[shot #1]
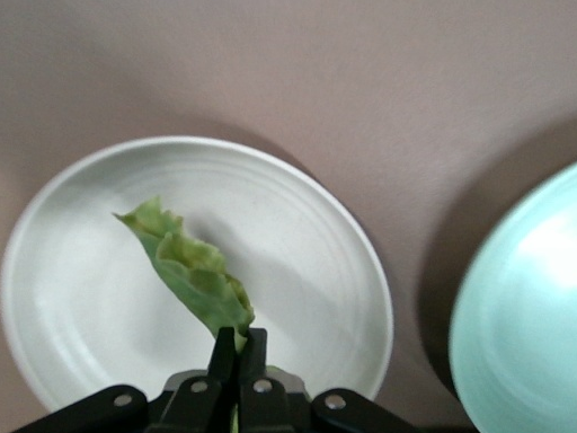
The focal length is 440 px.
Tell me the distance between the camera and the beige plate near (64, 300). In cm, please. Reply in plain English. 23.6 cm from the camera.
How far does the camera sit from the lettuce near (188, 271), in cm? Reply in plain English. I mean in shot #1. It's roughly 14.6 cm from the lens.
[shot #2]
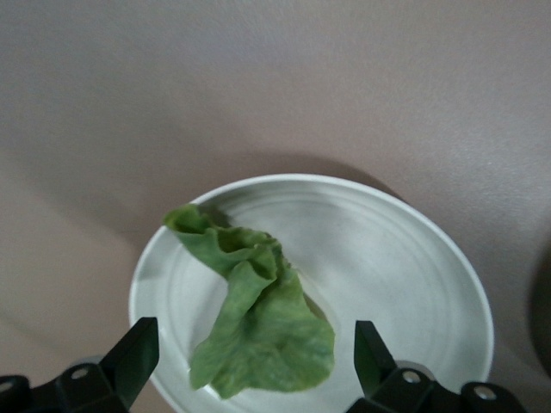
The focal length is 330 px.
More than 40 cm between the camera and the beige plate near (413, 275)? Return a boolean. False
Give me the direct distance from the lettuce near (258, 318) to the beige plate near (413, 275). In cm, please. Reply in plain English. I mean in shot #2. Close to 8.7 cm.
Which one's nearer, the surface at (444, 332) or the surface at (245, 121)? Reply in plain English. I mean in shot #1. The surface at (245, 121).
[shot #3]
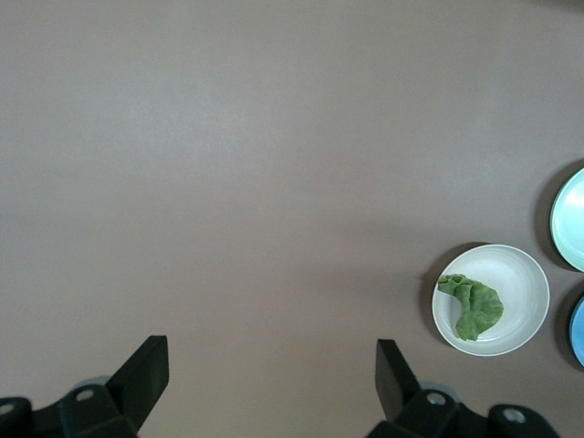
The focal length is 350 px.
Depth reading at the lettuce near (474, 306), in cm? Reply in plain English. The lettuce near (474, 306) sits about 60.2 cm away.
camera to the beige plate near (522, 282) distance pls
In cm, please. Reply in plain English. 60.9 cm or so.
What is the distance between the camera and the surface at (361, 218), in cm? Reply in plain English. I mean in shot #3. The surface at (361, 218) sits about 60.5 cm away.
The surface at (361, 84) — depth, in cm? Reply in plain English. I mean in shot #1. That's 20.7 cm.
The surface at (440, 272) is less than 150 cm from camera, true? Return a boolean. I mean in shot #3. True
